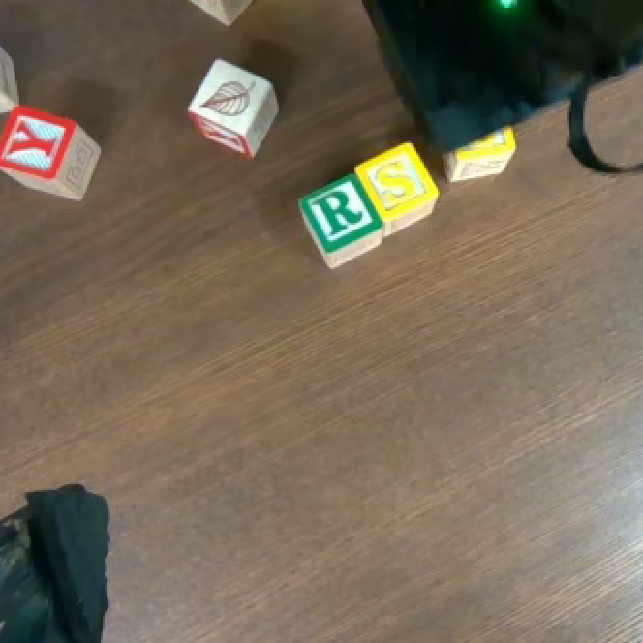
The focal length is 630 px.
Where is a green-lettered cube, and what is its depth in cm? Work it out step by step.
Location: (336, 210)
Edges: (313, 235), (372, 206)
Size in the image = √((372 − 313)² + (235 − 206)²) = 66 px
Actual size ≈ 3.0 cm
Distance = focal length × actual size / size in the image = 630 × 3.0 / 66 = 28.6 cm
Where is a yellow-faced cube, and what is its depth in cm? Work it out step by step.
Location: (401, 188)
Edges: (372, 201), (428, 174)
Size in the image = √((428 − 372)² + (201 − 174)²) = 62 px
Actual size ≈ 3.0 cm
Distance = focal length × actual size / size in the image = 630 × 3.0 / 62 = 30.5 cm
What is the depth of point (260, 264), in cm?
31.6
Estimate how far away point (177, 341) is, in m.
0.31
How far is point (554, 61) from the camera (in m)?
0.20
